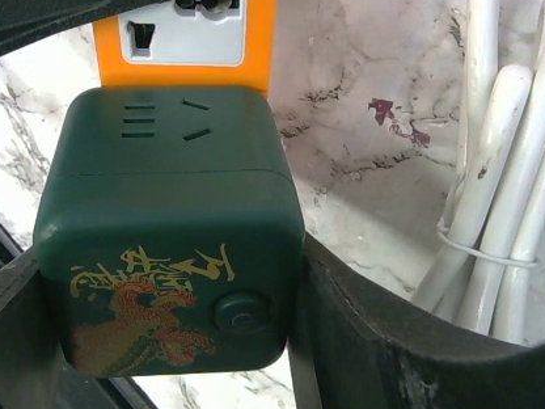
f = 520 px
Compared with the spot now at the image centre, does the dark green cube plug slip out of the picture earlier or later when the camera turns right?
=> earlier
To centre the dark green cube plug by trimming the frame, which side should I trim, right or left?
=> right
